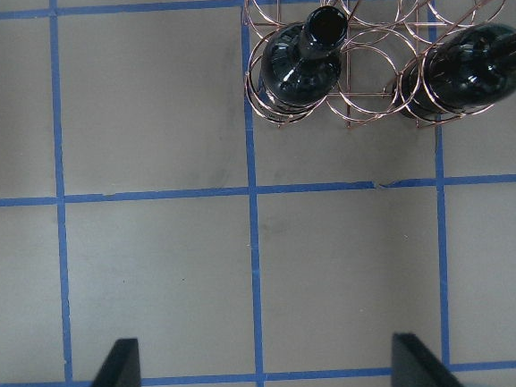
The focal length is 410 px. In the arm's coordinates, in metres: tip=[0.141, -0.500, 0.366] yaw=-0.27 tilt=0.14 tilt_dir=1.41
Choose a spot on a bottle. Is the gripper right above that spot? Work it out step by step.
Bottle: at (300, 71)
Spot straight below the gripper: (247, 250)
Offset right in the picture ≈ 0.042 m
Offset up in the picture ≈ 0.163 m
Picture right, in the arm's axes = (cos(yaw), sin(yaw)) = (cos(-0.27), sin(-0.27)) = (0.964, -0.267)
Picture up, in the arm's axes = (-sin(yaw), cos(yaw)) = (0.267, 0.964)
Move = offset right × picture right + offset up × picture up = 0.042 × (0.964, -0.267) + 0.163 × (0.267, 0.964) = (0.084, 0.146) m
Goal = tip + move = (0.141, -0.500) + (0.084, 0.146) = (0.225, -0.354) m
Distance to move = √(0.084² + 0.146²) = 0.168 m
Lined up (within 0.02 m)? 0.168 ≥ 0.02, so no
